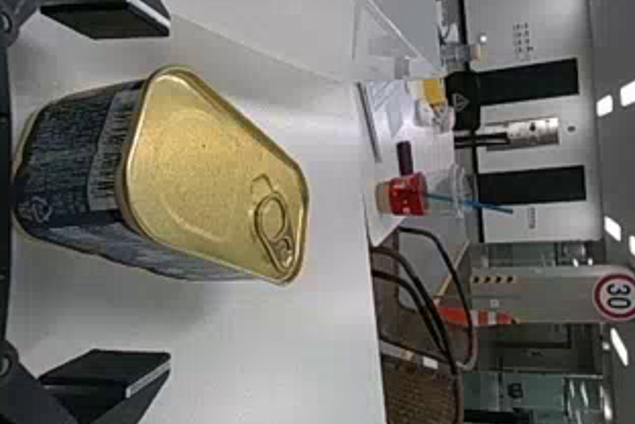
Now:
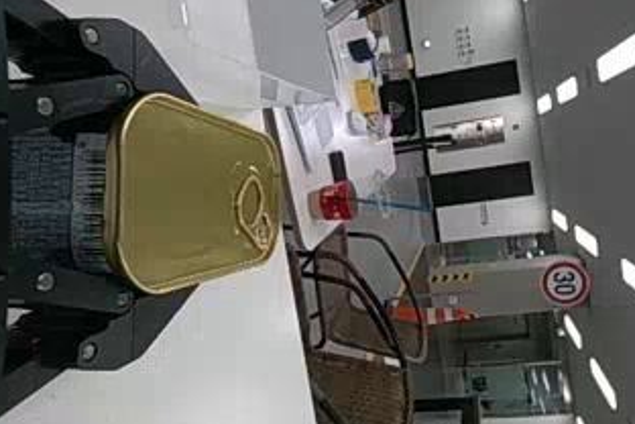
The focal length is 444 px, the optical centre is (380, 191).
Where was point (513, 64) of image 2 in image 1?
[573, 63]
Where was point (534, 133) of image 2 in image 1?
[591, 136]
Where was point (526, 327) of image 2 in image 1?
[567, 336]
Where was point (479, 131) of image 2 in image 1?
[532, 131]
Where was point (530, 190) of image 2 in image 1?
[582, 195]
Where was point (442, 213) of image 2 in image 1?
[488, 213]
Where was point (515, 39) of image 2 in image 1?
[577, 37]
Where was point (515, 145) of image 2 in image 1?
[570, 148]
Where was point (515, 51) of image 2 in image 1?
[576, 50]
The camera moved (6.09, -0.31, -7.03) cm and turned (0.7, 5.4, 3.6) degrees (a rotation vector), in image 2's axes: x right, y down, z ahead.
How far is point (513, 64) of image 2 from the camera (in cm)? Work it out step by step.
In image 1: (573, 63)
Lens distortion: small
Corrected for the turn = (573, 63) rotated by (-0.7, -5.4, -3.6) degrees = (517, 63)
Parallax in x = 517 - 513 = 4 px, too small to triangulate
Depth ≈ 770.8 cm
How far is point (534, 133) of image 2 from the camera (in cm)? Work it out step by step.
In image 1: (591, 136)
Lens distortion: small
Corrected for the turn = (591, 136) rotated by (-0.7, -5.4, -3.6) degrees = (538, 132)
Parallax in x = 538 - 534 = 4 px, too small to triangulate
Depth ≈ 781.1 cm
